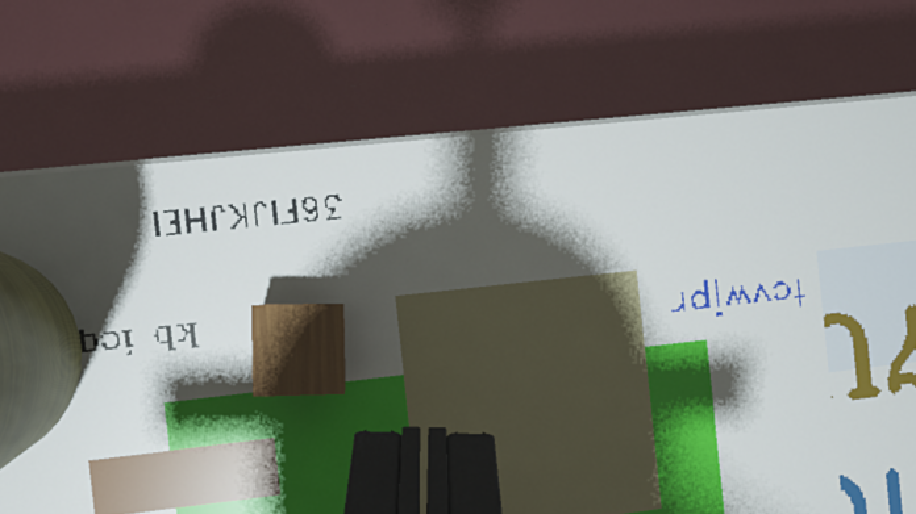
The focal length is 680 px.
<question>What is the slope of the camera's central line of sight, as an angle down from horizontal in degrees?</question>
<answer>About 80 degrees.</answer>
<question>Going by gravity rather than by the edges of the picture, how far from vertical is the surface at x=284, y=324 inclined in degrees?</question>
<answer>About 90 degrees.</answer>
